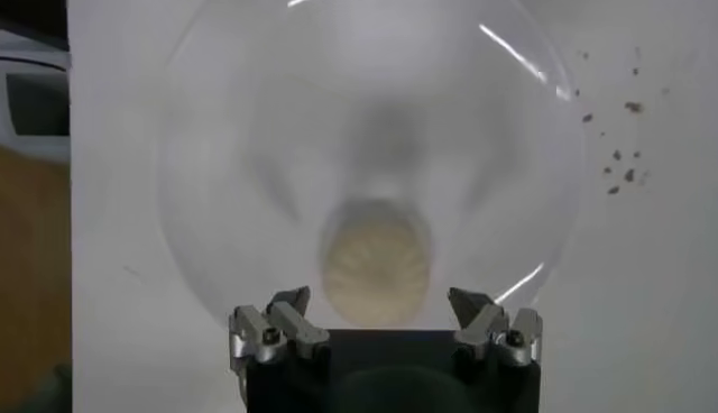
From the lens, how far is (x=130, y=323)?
0.279 m

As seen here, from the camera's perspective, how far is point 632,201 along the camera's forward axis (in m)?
0.309

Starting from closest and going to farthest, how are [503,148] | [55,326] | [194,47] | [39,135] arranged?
[194,47], [503,148], [39,135], [55,326]

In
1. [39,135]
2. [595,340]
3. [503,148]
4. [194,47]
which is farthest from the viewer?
[39,135]

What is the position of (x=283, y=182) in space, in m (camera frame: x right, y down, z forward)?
(-0.060, -0.022, 0.282)

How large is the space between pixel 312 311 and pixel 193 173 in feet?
0.447

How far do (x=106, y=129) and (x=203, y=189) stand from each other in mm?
85

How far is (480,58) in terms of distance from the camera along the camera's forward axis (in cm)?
28.3

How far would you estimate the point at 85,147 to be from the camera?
273 millimetres

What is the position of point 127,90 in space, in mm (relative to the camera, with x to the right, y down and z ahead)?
(-175, -90, 274)

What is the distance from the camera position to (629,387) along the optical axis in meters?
0.327

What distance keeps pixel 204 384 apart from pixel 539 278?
274 millimetres

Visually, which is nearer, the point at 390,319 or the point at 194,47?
the point at 194,47

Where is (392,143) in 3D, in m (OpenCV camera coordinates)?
(0.022, -0.052, 0.288)

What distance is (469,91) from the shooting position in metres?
0.288

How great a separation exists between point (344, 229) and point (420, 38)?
15.6cm

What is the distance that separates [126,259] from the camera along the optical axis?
0.278 meters

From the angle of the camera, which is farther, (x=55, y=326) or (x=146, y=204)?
(x=55, y=326)

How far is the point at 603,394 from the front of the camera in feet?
1.069

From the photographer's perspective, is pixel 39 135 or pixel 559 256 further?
pixel 39 135

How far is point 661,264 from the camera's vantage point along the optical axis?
320mm

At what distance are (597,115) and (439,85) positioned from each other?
0.443 ft

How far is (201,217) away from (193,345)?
98 millimetres
